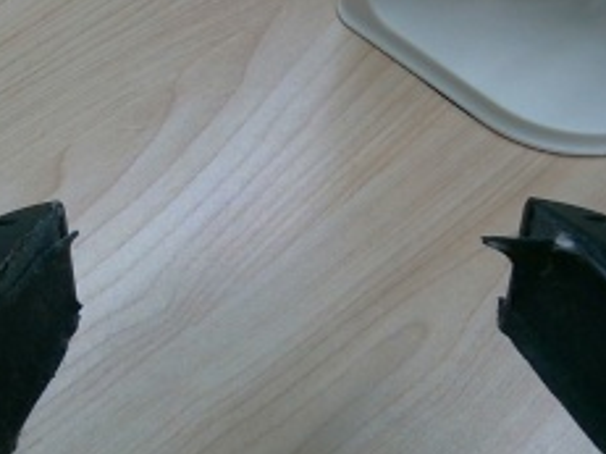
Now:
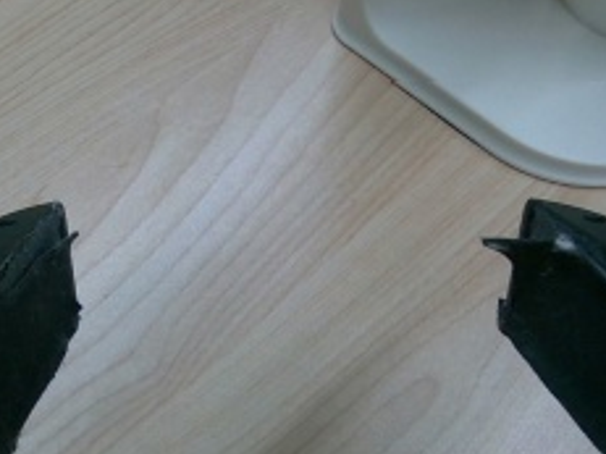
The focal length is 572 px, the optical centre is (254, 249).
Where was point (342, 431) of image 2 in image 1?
[337, 367]
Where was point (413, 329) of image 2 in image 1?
[406, 279]
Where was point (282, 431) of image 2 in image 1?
[281, 366]
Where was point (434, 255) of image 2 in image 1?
[427, 214]
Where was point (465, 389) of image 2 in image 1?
[453, 333]
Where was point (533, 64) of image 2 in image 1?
[525, 43]
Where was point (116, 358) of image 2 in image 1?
[130, 298]
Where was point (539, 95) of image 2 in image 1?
[529, 71]
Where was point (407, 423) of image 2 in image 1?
[398, 362]
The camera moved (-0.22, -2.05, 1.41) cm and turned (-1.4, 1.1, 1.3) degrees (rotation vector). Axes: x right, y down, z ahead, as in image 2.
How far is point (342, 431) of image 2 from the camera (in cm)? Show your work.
In image 1: (337, 367)
Lens distortion: small
Without the rotation = (337, 367) rotated by (1.4, -1.1, -1.3) degrees = (328, 350)
Shift in y = 350 - 431 = -81 px
Pixels from centre = 350 - 249 = 101 px
Depth = (focal length * move down - pixels from centre * move ahead) / shift = (572 * (-2.05) - 101 * 1.41) / (-81) = (-1172.6 - 142.41) / (-81) = -1315.01 / (-81) = 16.2 cm
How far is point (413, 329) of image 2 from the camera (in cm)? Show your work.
In image 1: (406, 279)
Lens distortion: small
Without the rotation = (406, 279) rotated by (1.4, -1.1, -1.3) degrees = (395, 262)
Shift in y = 262 - 329 = -67 px
Pixels from centre = 262 - 249 = 13 px
Depth = (focal length * move down - pixels from centre * move ahead) / shift = (572 * (-2.05) - 13 * 1.41) / (-67) = (-1172.6 - 18.33) / (-67) = -1190.93 / (-67) = 17.8 cm
